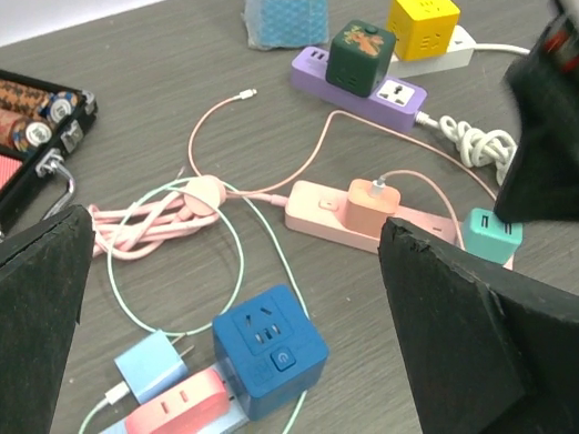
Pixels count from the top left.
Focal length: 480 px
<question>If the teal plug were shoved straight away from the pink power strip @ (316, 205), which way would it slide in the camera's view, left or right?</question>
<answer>right</answer>
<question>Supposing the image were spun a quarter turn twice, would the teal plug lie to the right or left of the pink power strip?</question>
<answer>left</answer>
